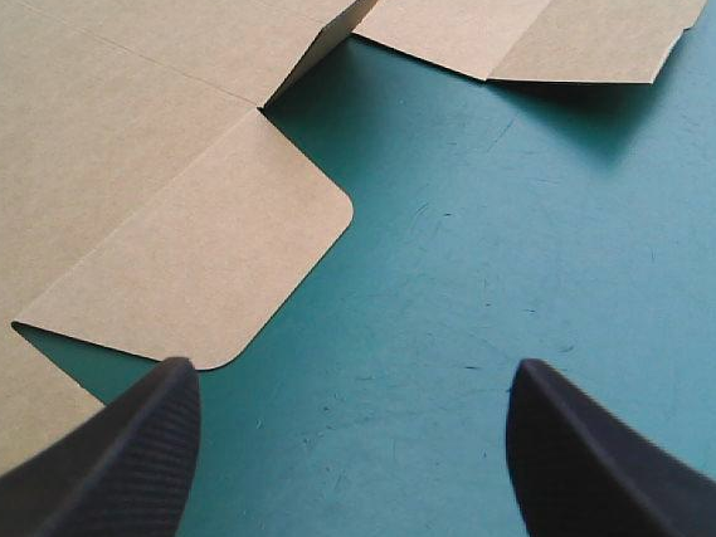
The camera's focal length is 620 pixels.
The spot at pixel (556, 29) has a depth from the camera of 42.6 cm.
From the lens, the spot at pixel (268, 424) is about 25.9 cm away.
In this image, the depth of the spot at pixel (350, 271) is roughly 30.5 cm.
